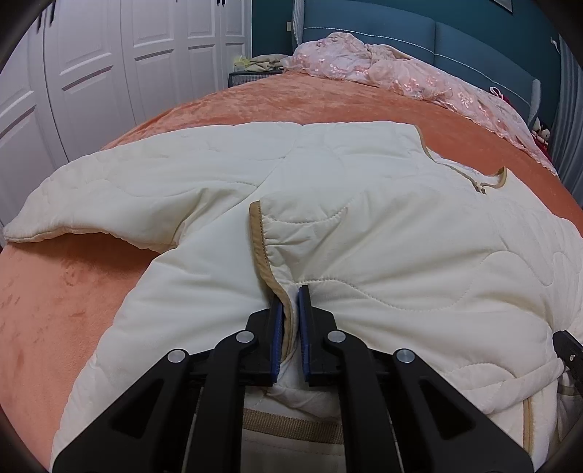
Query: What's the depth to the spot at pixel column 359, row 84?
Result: 80.4 cm.
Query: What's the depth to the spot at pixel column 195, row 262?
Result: 10.9 cm.
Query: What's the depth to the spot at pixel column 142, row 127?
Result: 32.6 cm.
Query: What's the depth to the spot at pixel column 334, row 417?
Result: 6.5 cm.
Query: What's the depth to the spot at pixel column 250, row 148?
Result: 18.6 cm.
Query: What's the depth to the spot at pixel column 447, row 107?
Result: 74.9 cm.
